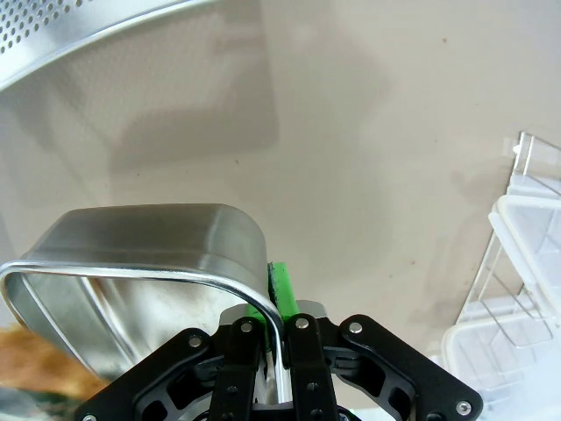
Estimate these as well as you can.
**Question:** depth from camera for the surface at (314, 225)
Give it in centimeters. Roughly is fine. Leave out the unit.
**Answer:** 27

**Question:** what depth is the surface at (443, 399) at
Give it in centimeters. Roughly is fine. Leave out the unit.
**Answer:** 7

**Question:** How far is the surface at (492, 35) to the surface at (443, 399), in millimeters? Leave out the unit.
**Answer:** 270

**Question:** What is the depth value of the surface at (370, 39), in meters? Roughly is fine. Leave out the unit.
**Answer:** 0.20

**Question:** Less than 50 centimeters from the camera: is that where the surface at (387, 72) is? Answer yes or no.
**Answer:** yes

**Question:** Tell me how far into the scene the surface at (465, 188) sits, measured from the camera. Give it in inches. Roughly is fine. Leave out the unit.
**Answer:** 10

